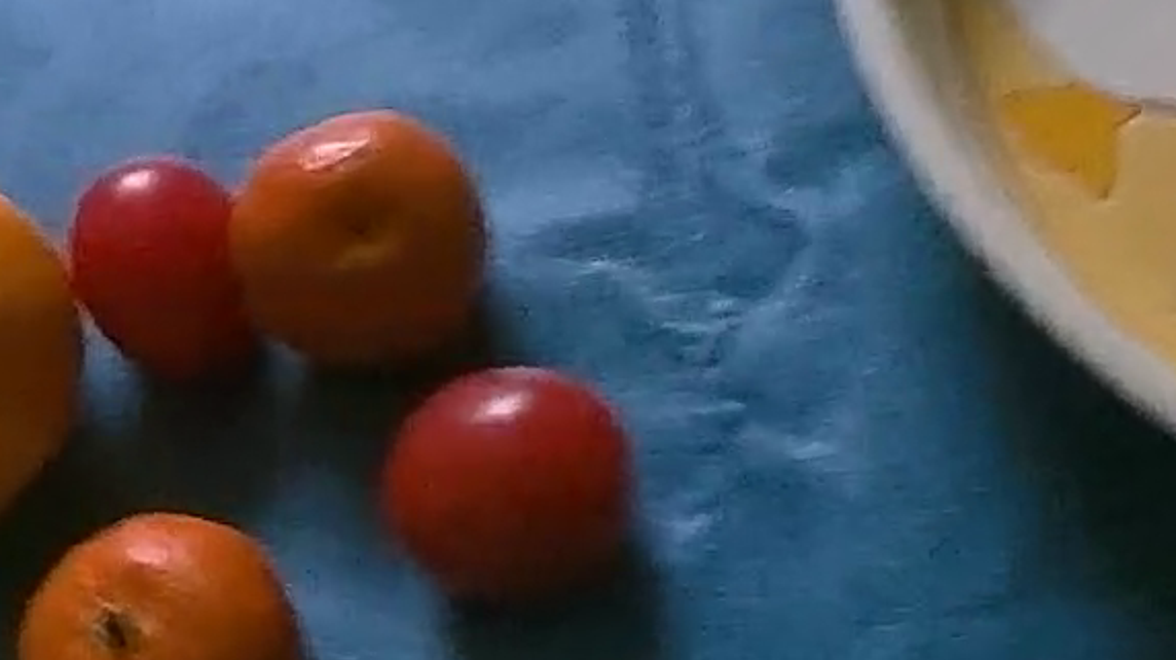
Where would you grab the small tangerine seen at (159, 646), its left or right side, to pull it out toward the nearest side edge of the image? Answer: left
In the camera image, is it false that the cherry tomato seen at (506, 478) isn't on the small tangerine seen at (159, 646)'s right? Answer: yes
